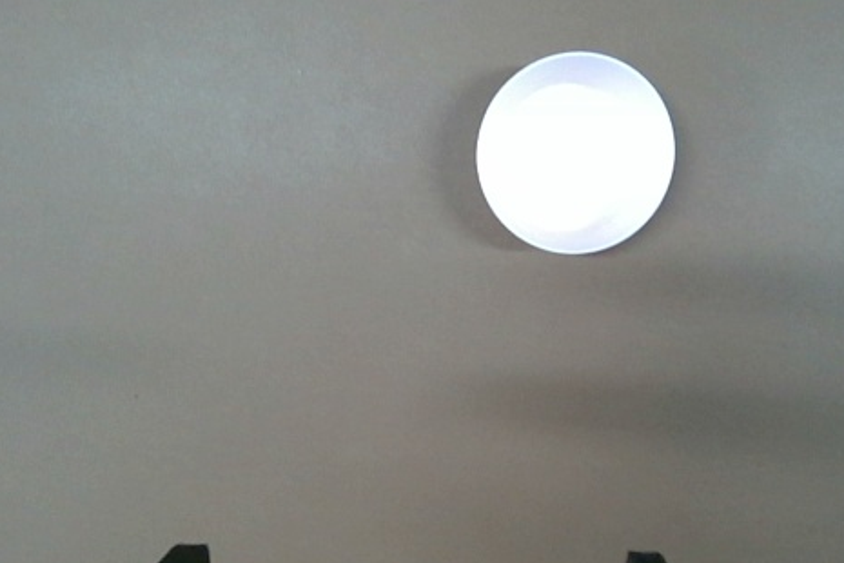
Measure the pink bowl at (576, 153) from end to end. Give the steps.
True size ≈ 12.4 cm
Endpoints: (575, 51), (575, 255)
Size in pixels = 255 − 51 = 204 px
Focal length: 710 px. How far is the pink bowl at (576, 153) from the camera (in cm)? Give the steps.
Depth = focal length × true size / size in pixels = 710 × 12.4 / 204 = 43.2 cm
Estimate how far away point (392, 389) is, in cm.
49.9
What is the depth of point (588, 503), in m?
0.51
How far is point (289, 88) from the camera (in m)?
0.46
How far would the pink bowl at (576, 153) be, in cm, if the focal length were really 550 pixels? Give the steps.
Depth = focal length × true size / size in pixels = 550 × 12.4 / 204 = 33.4 cm
